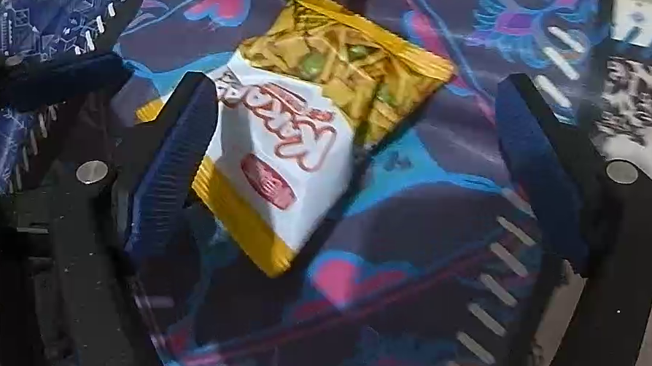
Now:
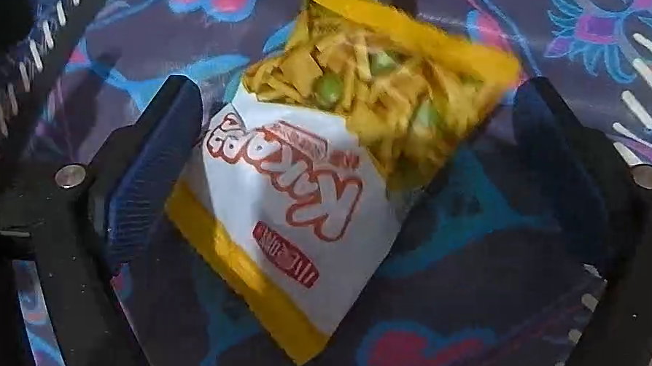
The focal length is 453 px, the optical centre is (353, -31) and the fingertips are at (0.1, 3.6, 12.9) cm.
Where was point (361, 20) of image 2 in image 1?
[336, 18]
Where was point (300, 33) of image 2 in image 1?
[287, 26]
